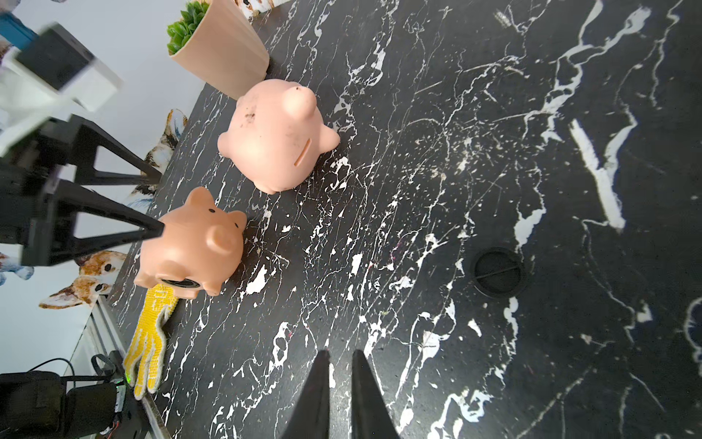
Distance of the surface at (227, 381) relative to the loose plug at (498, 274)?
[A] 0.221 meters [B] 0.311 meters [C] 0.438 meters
[B] 0.311 meters
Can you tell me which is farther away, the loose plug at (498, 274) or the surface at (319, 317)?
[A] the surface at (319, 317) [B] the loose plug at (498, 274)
[A] the surface at (319, 317)
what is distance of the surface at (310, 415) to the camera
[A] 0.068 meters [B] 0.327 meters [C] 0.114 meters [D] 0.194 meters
[A] 0.068 meters
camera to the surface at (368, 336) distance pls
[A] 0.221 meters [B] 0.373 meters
[A] 0.221 meters
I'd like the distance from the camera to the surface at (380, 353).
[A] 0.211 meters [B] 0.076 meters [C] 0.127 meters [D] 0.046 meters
[A] 0.211 meters
